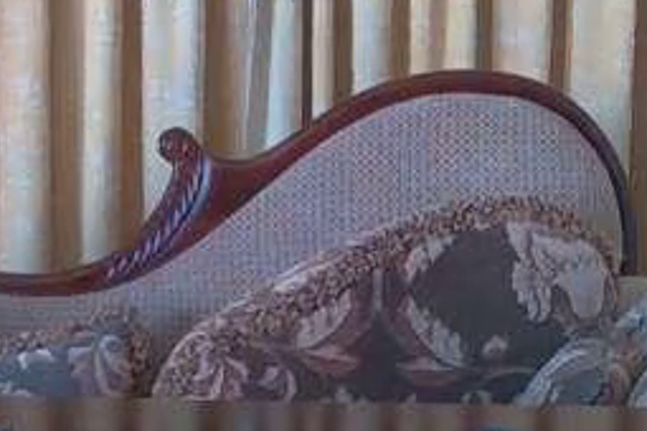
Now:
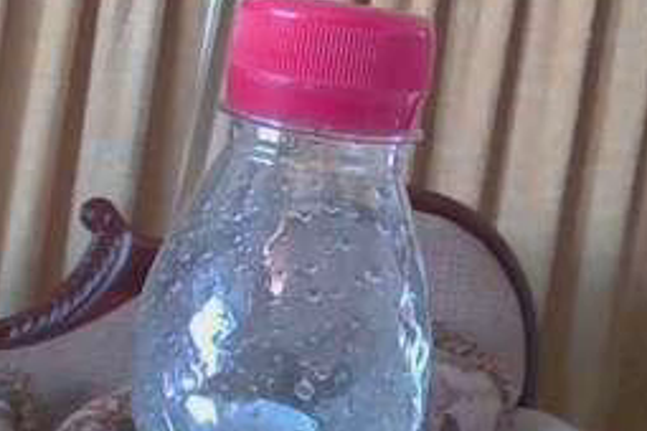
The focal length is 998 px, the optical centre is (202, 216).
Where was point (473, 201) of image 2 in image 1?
[544, 81]
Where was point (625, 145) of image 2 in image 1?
out of view
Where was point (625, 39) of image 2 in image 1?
out of view
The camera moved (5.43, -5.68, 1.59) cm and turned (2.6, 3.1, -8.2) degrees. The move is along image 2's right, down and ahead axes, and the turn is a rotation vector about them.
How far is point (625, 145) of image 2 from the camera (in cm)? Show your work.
Match in image 1: out of view, so can't triangulate
Depth by eye ≈ 230.4 cm
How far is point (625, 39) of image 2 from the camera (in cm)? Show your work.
Match in image 1: out of view, so can't triangulate
Depth by eye ≈ 230.1 cm
